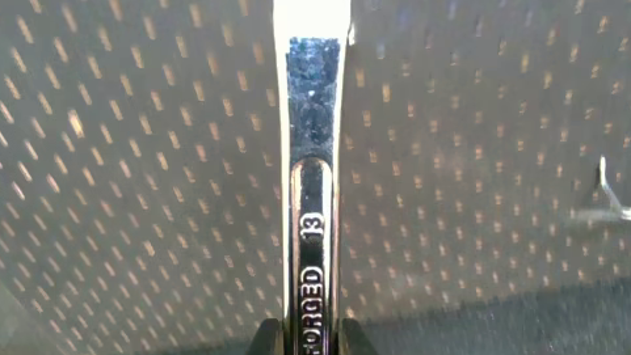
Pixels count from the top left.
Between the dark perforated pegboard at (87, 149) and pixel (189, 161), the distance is sixty-three millimetres.
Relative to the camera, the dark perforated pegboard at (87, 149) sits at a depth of two hundred fifty-eight millimetres.
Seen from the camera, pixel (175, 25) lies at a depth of two hundred twenty-one millimetres.
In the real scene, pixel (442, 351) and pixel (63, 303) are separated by three hundred three millimetres, point to point.
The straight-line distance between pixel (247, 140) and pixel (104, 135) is eighty-seven millimetres.
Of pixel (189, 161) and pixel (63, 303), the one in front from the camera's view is pixel (189, 161).
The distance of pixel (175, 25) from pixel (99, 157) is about one hundred one millimetres.
